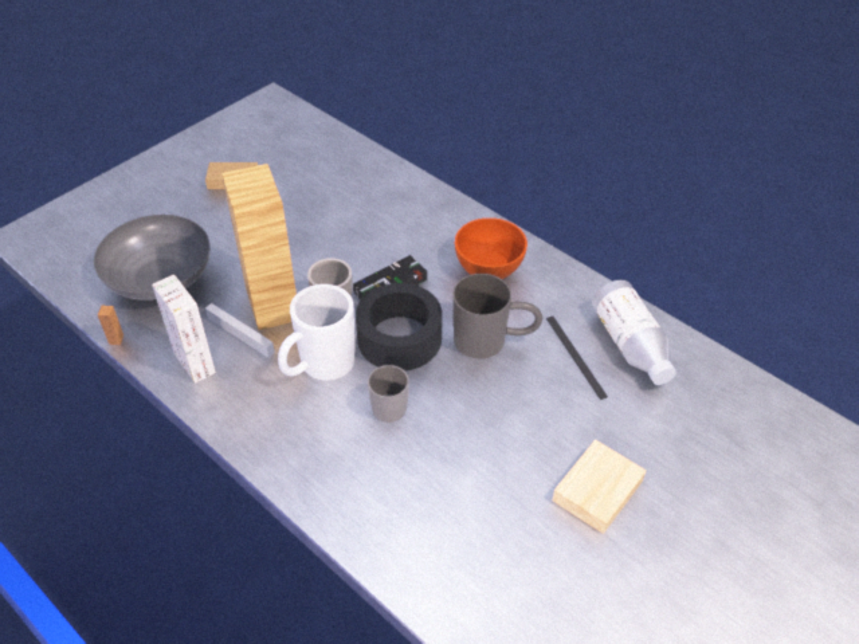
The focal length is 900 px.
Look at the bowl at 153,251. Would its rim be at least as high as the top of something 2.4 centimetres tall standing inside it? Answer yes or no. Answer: yes
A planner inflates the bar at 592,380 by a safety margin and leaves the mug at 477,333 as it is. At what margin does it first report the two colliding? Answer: 4.2 centimetres
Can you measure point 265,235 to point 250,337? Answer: 14.9 centimetres
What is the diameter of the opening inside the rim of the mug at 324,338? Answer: 6.5 centimetres
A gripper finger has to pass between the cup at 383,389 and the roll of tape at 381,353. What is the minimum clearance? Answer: 3.4 centimetres
